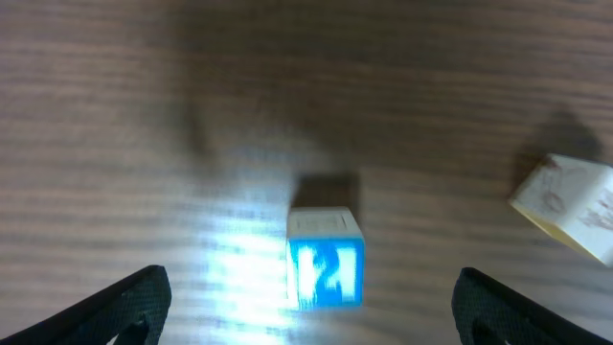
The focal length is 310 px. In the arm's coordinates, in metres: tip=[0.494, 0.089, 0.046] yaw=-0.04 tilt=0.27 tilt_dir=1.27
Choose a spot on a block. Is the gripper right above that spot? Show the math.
Block: pixel (324, 234)
Spot straight below the gripper: (302, 252)
Gap right in the image ≈ 0.009 m
Gap up in the image ≈ 0.005 m
Image right, in the arm's axes = (cos(yaw), sin(yaw)) = (cos(-0.04), sin(-0.04)) = (0.999, -0.040)
Image up, in the arm's axes = (-sin(yaw), cos(yaw)) = (0.040, 0.999)
Move = gap right * image right + gap up * image up = 0.009 * (0.999, -0.040) + 0.005 * (0.040, 0.999) = (0.009, 0.005) m
Goal = tip + move = (0.494, 0.089) + (0.009, 0.005) = (0.503, 0.094) m
Length of the move = sqrt(0.009^2 + 0.005^2) = 0.010 m
Lined up (within 0.02 m)? 0.010 < 0.02, so yes
